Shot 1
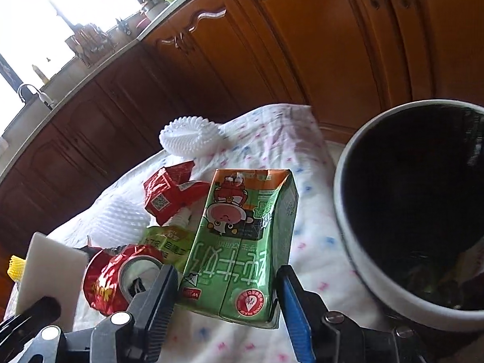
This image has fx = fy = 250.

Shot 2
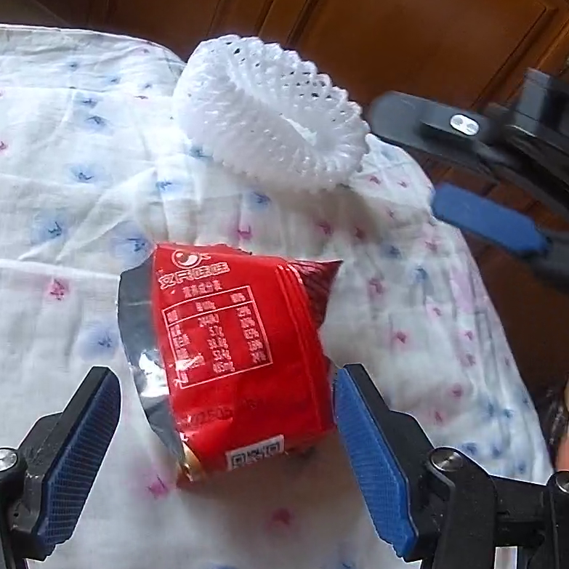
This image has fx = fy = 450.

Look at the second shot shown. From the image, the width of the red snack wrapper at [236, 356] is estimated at 4.4 centimetres.
